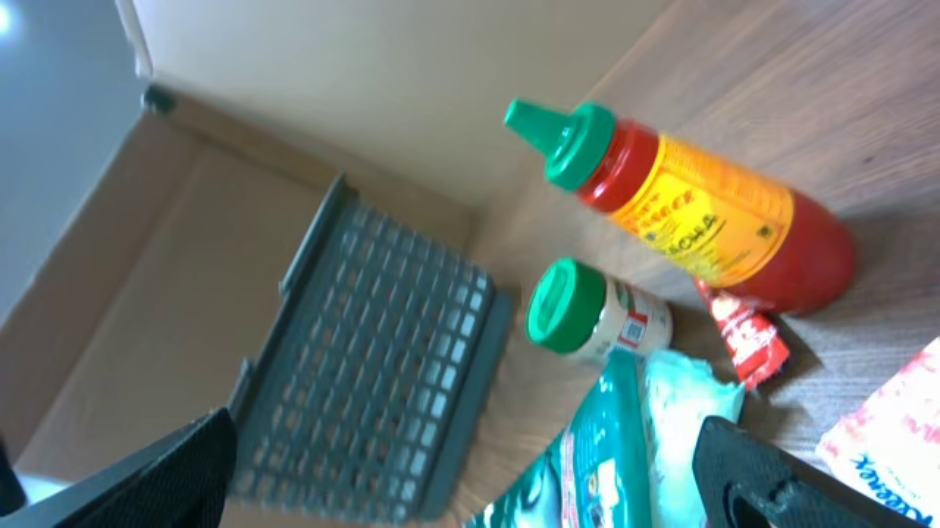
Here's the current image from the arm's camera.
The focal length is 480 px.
In terms of horizontal position, does the gripper sit left of the packet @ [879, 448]?
A. No B. Yes
B
How do I get the bottle @ [739, 228] to the location of the packet @ [879, 448]? Answer in camera directions: left/right, up/down, forward/back.
A. 1.0 inches to the right, 3.2 inches up, 1.7 inches back B. 1.0 inches to the right, 3.2 inches down, 1.7 inches back C. 1.0 inches to the left, 3.2 inches down, 1.7 inches back D. 1.0 inches to the left, 3.2 inches up, 1.7 inches back
B
